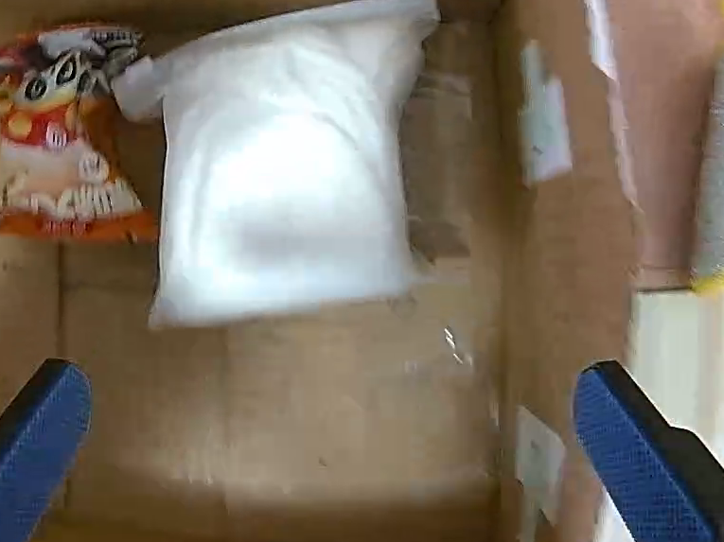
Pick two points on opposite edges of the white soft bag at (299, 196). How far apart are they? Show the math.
Real span ≈ 10.7 cm
Edge pixels: (272, 17), (317, 309)
Apparent span = √((317 - 272)² + (309 - 17)²) = 295 px
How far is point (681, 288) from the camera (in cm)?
23.6
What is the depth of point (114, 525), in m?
0.236
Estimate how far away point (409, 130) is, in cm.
24.2
